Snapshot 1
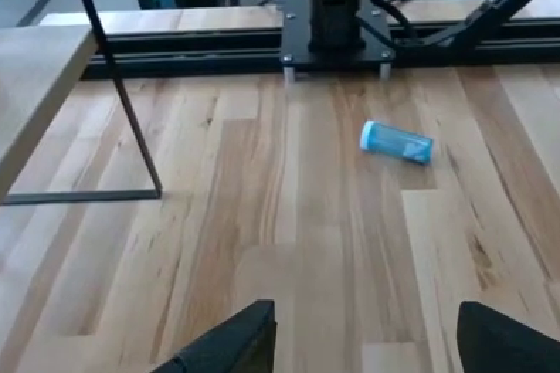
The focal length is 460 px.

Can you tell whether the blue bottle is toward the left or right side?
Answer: right
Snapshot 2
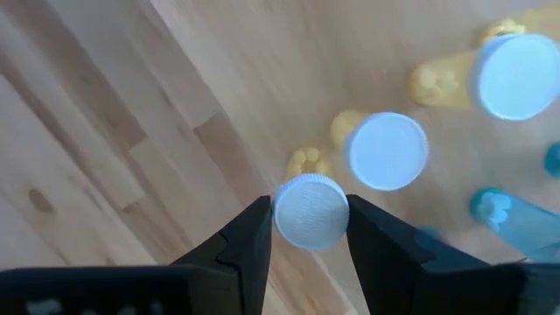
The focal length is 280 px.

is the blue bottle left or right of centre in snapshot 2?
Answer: right
